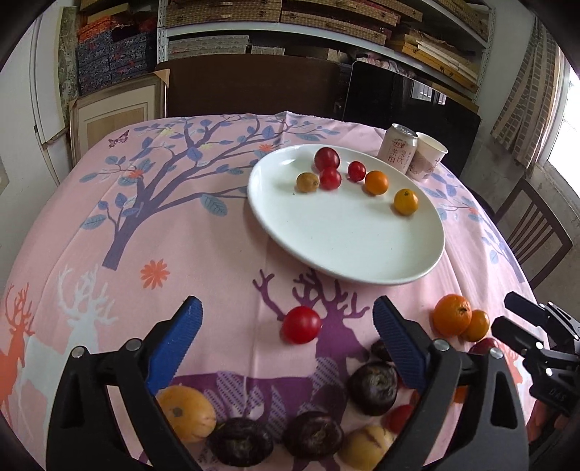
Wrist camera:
### Let's figure out how wide the red tomato is.
1.1 inches

### Any idea how far the white plate at (344,250) is from the dark plum at (326,158)?
5.6 inches

### What's the distance to the pink patterned cloth from the camera position?
8.7 inches

